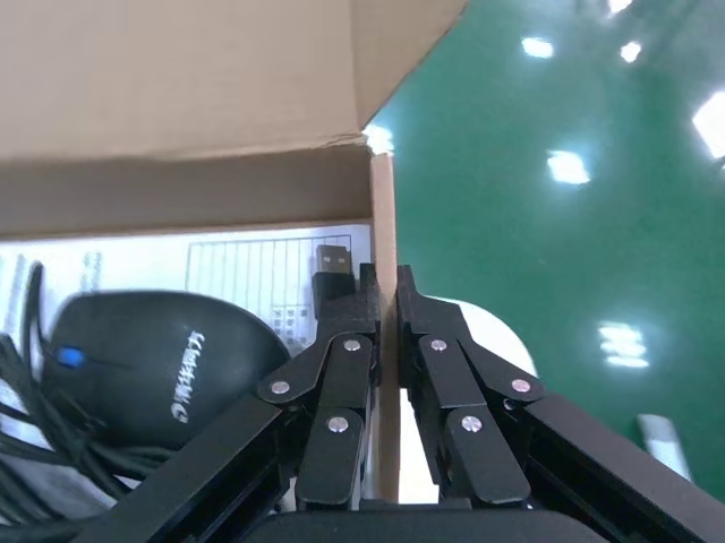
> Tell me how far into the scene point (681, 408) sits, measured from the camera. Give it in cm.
Somewhere near 103.9 cm.
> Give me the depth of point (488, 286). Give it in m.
It's 1.122 m away.
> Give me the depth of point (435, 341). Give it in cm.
It's 11.4 cm away.
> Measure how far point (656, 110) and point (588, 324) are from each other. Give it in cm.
roughly 84.3 cm
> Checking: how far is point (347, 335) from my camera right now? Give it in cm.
That's 11.9 cm.
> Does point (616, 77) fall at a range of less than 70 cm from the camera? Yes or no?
No.
